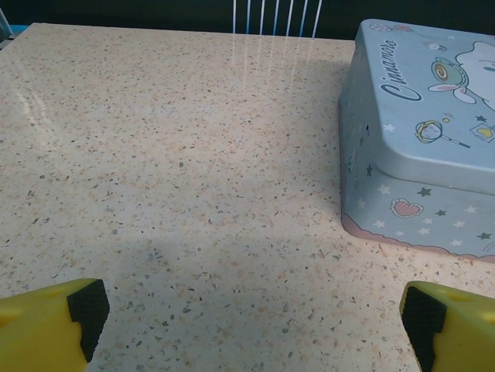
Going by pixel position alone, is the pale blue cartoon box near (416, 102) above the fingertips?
Yes.
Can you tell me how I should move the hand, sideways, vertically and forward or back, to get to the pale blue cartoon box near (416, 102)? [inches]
3.6 inches right, 1.5 inches up and 4.1 inches forward, gripper frame.
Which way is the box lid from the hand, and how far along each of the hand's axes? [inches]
Should be 4.6 inches right, 1.9 inches up and 5.5 inches forward.
